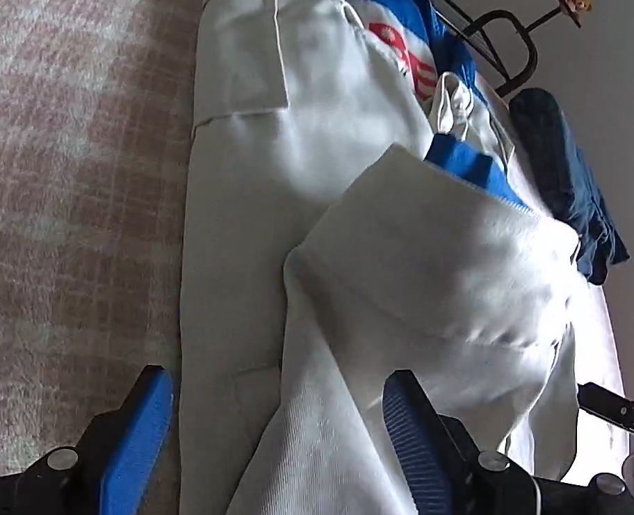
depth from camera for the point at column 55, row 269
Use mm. Roughly 138 mm.
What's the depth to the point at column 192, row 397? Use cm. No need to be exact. Roughly 14 cm.
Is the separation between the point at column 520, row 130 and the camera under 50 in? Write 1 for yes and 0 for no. 1
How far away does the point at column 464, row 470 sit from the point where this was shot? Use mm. Roughly 74 mm.
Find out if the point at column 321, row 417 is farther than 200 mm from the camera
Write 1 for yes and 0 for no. 0
